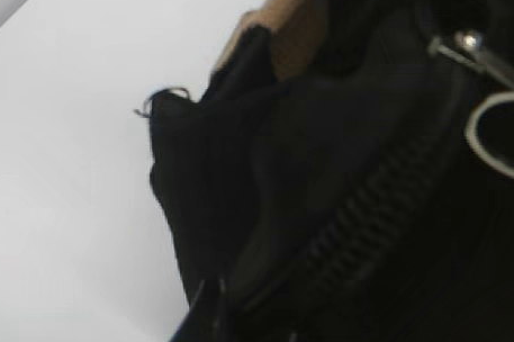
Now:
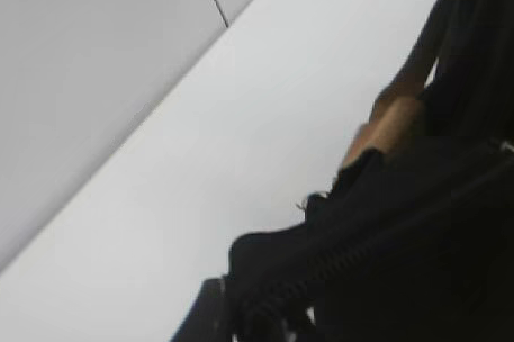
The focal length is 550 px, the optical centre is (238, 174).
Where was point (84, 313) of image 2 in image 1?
out of view
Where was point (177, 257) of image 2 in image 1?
[25, 247]
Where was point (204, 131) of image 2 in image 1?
[56, 89]
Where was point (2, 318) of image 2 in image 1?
out of view
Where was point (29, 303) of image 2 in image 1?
out of view
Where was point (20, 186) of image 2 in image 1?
out of view
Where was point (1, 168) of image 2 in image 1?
out of view
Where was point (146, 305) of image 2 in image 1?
out of view
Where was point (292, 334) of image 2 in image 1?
on the gripper
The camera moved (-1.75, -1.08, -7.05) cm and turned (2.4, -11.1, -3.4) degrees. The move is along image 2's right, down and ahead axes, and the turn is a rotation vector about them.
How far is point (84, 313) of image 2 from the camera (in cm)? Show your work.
Match in image 1: out of view, so can't triangulate
Estimated depth ≈ 41.3 cm
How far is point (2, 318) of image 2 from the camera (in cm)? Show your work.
Match in image 1: out of view, so can't triangulate
Estimated depth ≈ 43.8 cm
